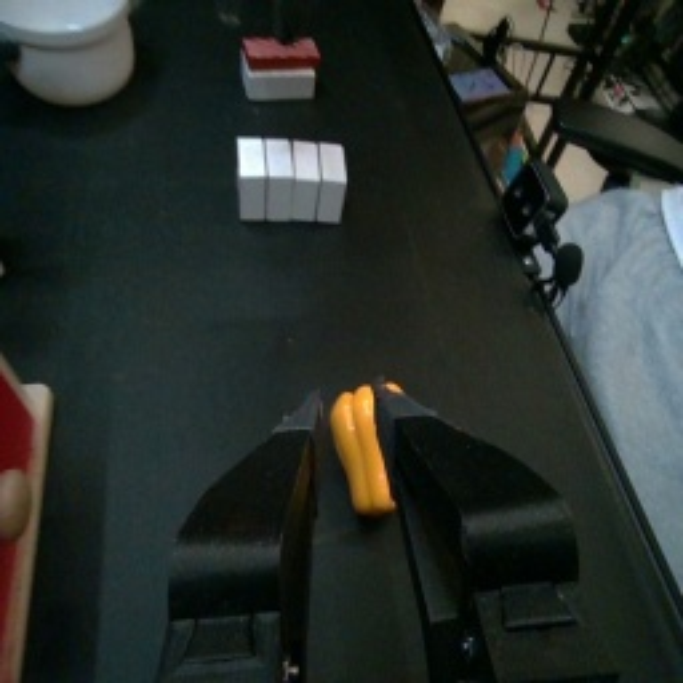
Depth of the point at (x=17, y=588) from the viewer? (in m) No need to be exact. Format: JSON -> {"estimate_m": 0.21}
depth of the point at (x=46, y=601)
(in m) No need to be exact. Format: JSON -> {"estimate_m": 0.22}
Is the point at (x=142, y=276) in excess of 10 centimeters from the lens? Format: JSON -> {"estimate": true}
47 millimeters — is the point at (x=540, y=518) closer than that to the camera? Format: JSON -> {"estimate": false}
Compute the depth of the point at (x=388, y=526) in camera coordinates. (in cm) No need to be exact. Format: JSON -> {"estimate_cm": 27}
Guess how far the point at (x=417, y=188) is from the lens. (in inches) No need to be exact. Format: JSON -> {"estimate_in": 16}
